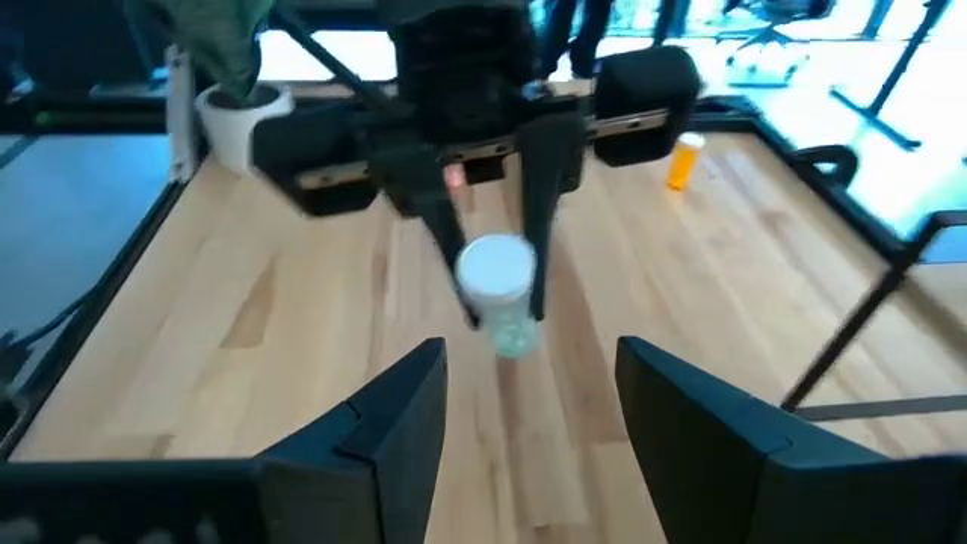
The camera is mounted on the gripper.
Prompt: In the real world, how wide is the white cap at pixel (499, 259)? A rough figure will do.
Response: Looks like 3 cm.

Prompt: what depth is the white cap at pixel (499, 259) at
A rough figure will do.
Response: 18 cm from the camera.

